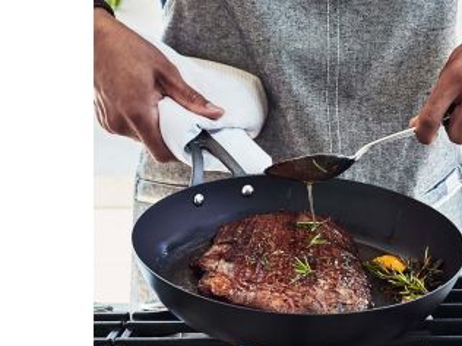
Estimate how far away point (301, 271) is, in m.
1.07
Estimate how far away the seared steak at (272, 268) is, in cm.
108.9
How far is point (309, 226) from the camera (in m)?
1.17
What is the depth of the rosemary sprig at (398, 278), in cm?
111.0
